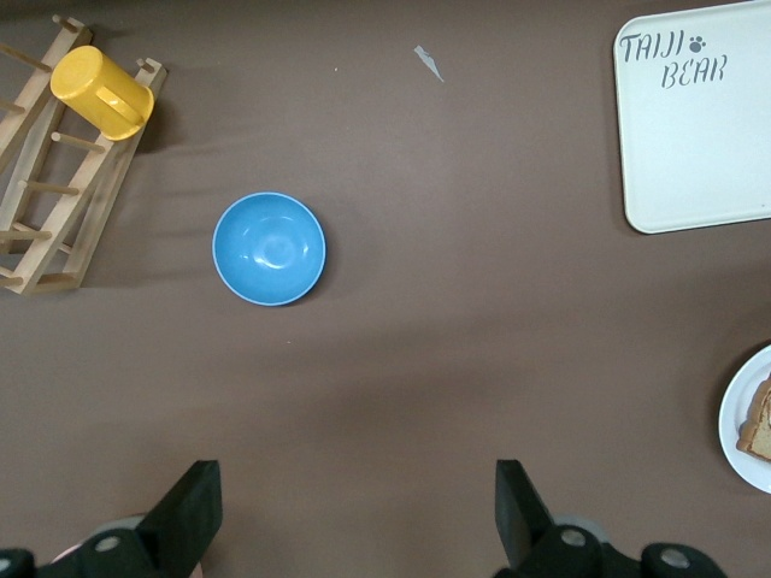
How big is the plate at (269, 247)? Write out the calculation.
Physical span ~ 13.7 cm
Opposite edges: (268, 192), (268, 305)
Span in pixels = 305 - 192 = 113 px
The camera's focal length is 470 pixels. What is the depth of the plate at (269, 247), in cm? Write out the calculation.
Depth = focal length * physical span / span in pixels = 470 * 13.7 / 113 = 57.0 cm
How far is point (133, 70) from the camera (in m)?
0.572
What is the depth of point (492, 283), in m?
0.606
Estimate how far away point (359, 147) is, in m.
0.585
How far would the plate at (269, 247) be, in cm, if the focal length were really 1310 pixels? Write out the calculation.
Depth = focal length * physical span / span in pixels = 1310 * 13.7 / 113 = 158.8 cm
